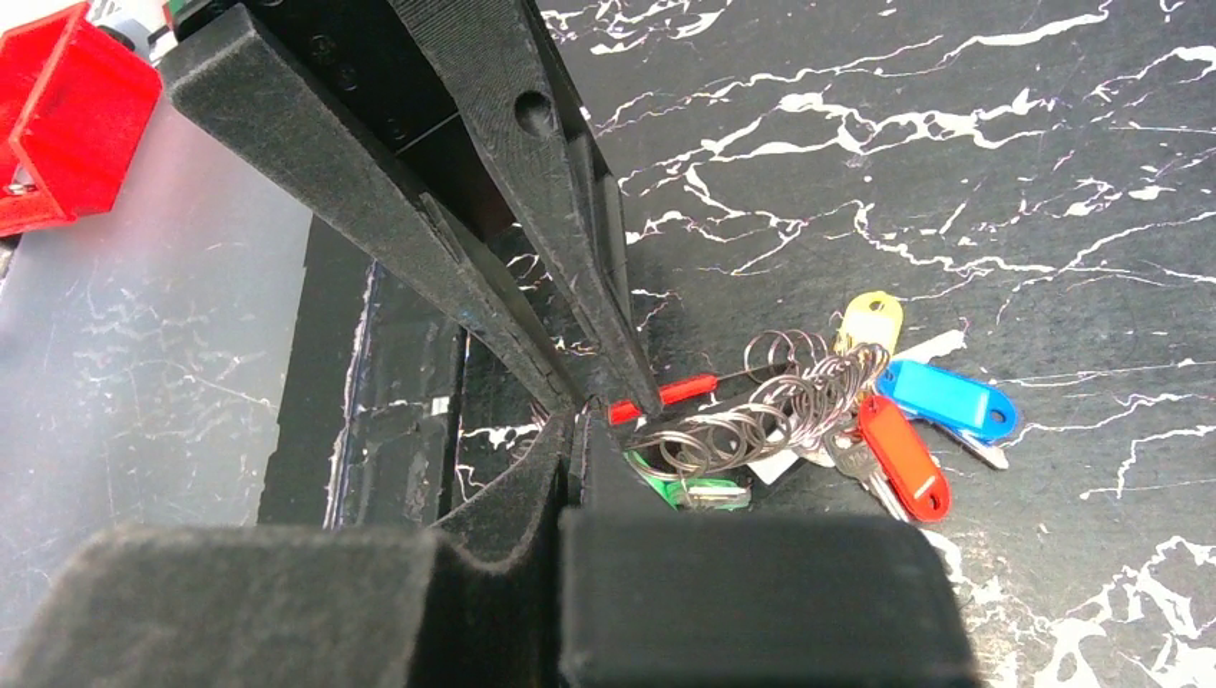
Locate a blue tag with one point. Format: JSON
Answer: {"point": [947, 402]}
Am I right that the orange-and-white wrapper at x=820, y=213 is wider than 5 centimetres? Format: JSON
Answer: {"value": null}
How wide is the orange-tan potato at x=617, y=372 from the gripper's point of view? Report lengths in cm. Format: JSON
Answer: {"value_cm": null}
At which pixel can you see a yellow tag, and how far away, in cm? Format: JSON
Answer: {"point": [869, 320], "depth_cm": 24.4}
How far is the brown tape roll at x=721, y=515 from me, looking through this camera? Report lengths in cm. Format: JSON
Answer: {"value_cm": null}
